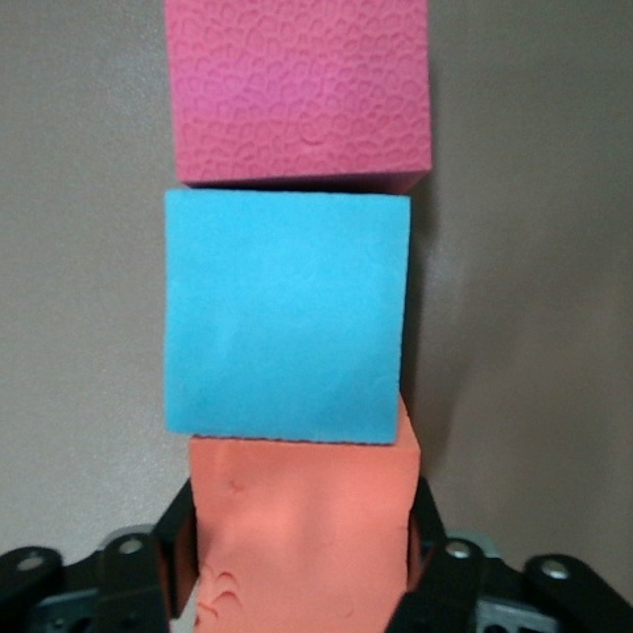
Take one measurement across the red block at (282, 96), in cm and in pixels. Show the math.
Real span ≈ 5.8 cm
Opposite edges: (172, 96), (429, 96)
Span in pixels = 429 - 172 = 257 px
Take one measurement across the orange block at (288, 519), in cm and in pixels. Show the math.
Real span ≈ 5.4 cm
Opposite edges: (196, 522), (410, 516)
Span in pixels = √((410 - 196)² + (522 - 516)²) = 214 px
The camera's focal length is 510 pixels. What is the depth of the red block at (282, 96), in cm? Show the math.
Depth = focal length · real span / span in pixels = 510 · 5.8 / 257 = 11.5 cm
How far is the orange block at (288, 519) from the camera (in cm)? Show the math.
Depth = focal length · real span / span in pixels = 510 · 5.4 / 214 = 12.9 cm
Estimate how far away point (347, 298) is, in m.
0.123
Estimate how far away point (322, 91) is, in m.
0.116
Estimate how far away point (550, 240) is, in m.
0.182
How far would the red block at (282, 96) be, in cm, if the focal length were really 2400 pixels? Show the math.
Depth = focal length · real span / span in pixels = 2400 · 5.8 / 257 = 54.2 cm
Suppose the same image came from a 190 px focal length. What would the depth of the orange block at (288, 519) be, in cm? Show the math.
Depth = focal length · real span / span in pixels = 190 · 5.4 / 214 = 4.8 cm
